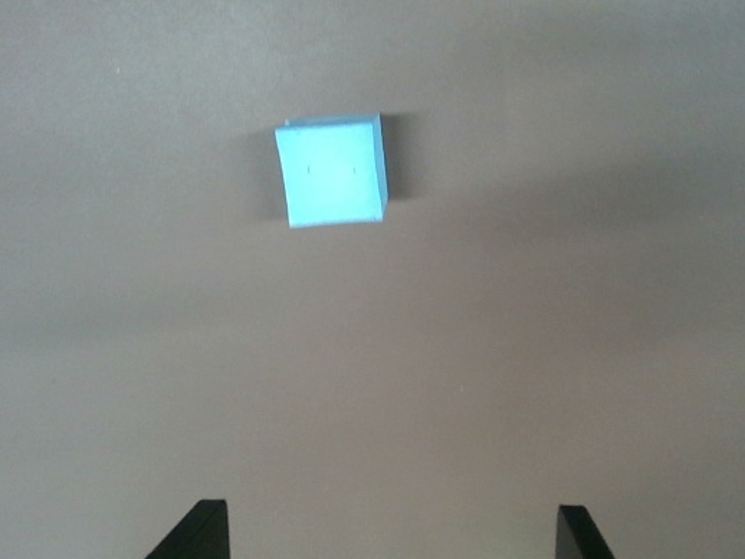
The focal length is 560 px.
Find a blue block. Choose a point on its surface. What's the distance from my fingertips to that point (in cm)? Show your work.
Where the fingertips would meet: pixel (393, 537), depth ≈ 16.4 cm
Blue block: pixel (332, 163), depth ≈ 33.7 cm
Forward = object depth - fingertip depth = 33.7 - 16.4 = 17.3 cm
Right of the fingertips ≈ -4.8 cm
Down from the fingertips ≈ -16.1 cm
Straight-line distance = sqrt(forward^2 + right^2 + down^2) = sqrt(17.3^2 + (-4.8)^2 + (-16.1)^2) = 24.1 cm
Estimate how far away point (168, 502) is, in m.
0.530
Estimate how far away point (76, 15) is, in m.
0.347
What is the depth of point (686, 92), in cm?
37.4
